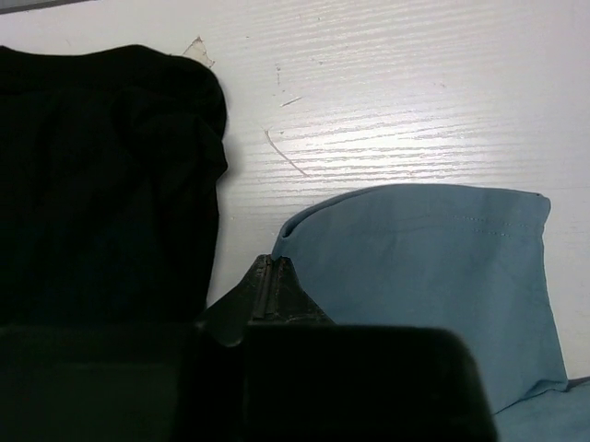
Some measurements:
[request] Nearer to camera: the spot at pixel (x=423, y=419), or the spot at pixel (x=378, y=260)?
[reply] spot at pixel (x=423, y=419)
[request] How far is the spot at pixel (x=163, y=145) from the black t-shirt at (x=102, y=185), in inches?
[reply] 1.7
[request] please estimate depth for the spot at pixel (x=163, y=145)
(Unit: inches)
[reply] 8.0
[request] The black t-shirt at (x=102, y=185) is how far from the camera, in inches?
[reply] 8.2
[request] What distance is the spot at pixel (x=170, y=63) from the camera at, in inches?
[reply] 8.5
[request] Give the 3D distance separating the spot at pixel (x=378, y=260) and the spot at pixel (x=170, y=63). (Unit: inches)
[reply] 6.8
